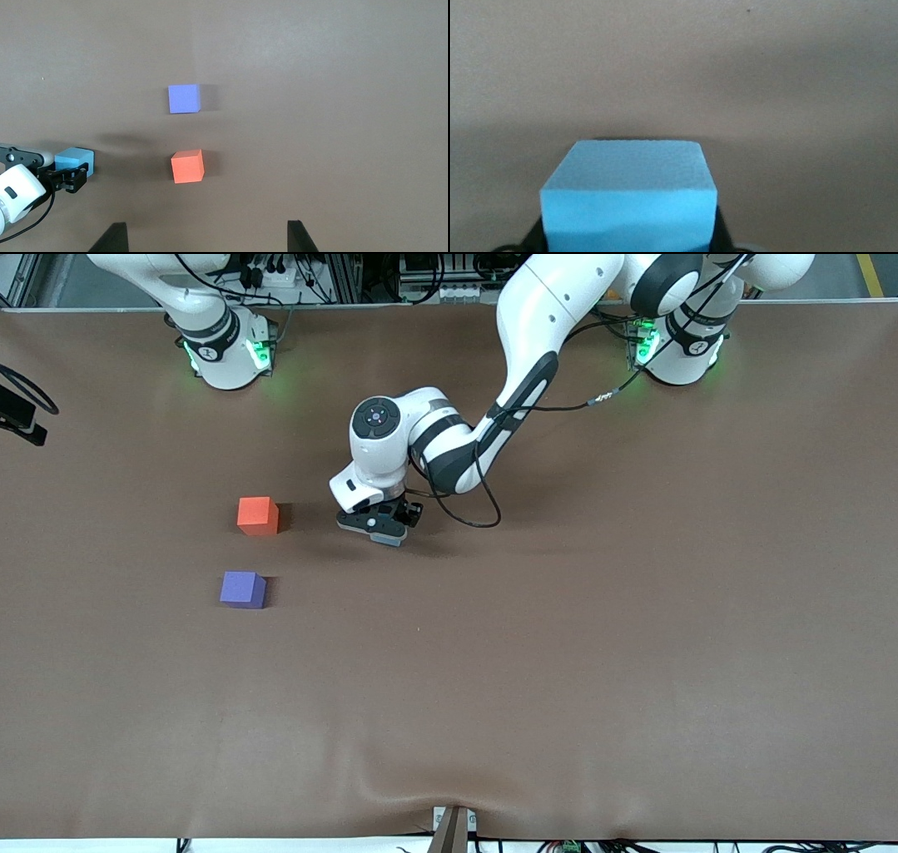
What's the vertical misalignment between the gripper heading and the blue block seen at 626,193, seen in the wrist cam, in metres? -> Up: 0.035 m
